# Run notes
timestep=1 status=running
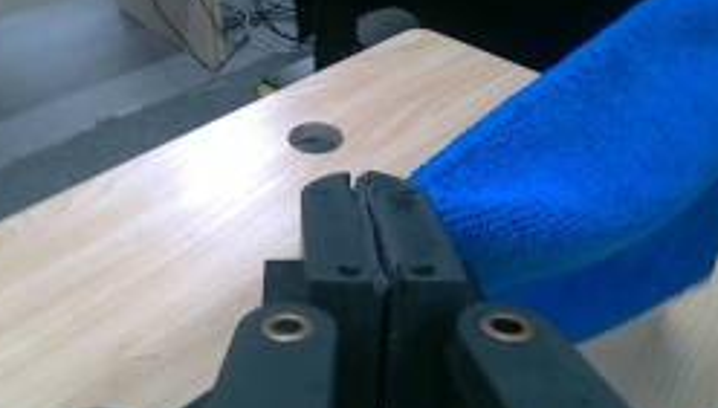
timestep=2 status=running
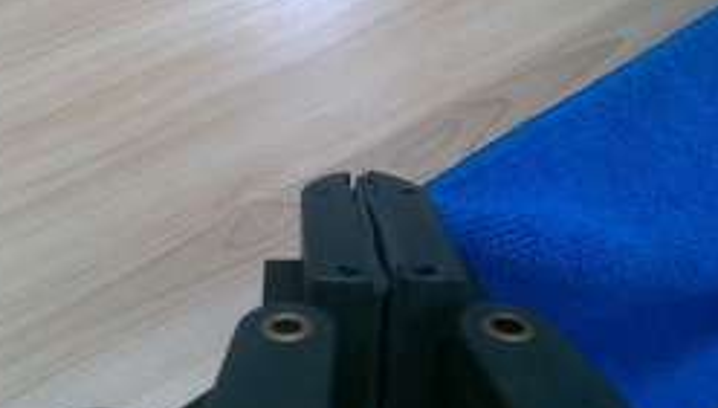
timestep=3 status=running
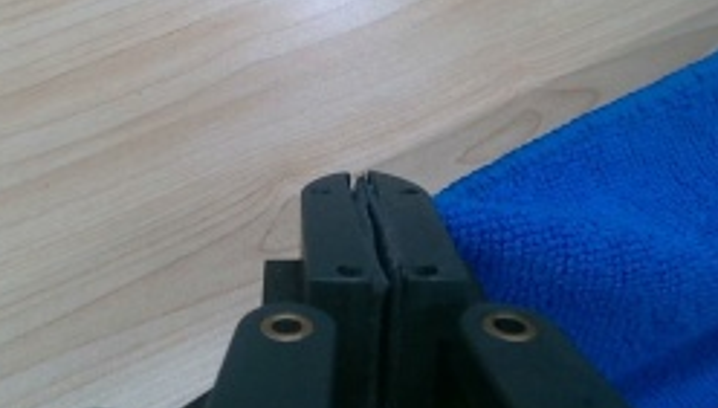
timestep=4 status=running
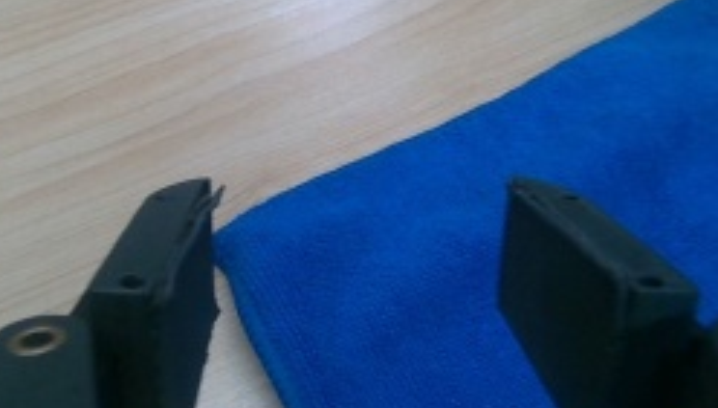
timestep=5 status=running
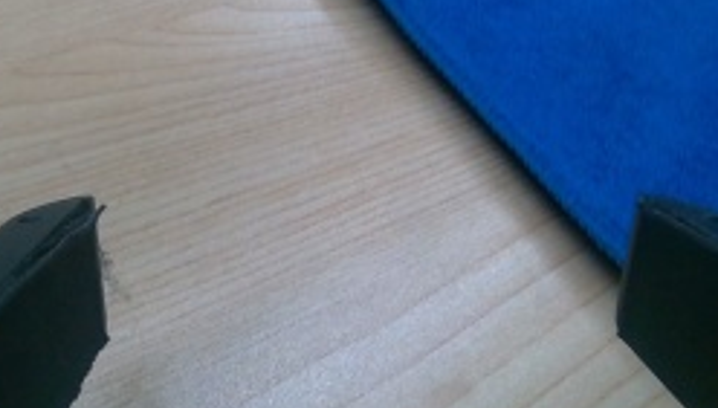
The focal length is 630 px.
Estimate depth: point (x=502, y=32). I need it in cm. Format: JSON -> {"value_cm": 19.7}
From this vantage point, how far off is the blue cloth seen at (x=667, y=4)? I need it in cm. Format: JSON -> {"value_cm": 21.9}
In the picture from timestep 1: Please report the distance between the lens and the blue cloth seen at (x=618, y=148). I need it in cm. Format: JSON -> {"value_cm": 14.8}
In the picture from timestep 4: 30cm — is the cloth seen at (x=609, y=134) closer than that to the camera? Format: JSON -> {"value": true}
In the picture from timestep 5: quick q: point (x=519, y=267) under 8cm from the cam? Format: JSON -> {"value": false}
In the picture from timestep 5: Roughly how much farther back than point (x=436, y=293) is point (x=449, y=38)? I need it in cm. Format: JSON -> {"value_cm": 4.4}
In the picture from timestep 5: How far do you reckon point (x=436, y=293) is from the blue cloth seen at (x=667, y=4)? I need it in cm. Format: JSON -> {"value_cm": 14.2}
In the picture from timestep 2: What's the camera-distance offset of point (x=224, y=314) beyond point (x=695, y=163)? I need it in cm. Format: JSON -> {"value_cm": 3.1}
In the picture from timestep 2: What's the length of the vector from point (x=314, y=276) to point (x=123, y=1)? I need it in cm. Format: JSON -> {"value_cm": 23.5}
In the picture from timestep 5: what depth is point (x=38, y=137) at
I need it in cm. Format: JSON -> {"value_cm": 14.6}
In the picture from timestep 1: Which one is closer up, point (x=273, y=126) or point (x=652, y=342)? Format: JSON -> {"value": "point (x=652, y=342)"}
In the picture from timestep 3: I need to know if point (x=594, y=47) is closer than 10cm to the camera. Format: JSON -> {"value": false}
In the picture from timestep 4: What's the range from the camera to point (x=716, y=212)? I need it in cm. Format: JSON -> {"value_cm": 23.7}
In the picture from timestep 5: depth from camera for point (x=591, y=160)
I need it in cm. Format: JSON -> {"value_cm": 17.7}
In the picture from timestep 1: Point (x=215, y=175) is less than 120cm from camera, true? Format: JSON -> {"value": true}
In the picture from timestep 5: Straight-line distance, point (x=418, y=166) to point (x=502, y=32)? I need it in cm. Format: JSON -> {"value_cm": 6.0}
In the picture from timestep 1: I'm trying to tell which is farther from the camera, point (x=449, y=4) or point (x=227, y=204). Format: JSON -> {"value": "point (x=449, y=4)"}
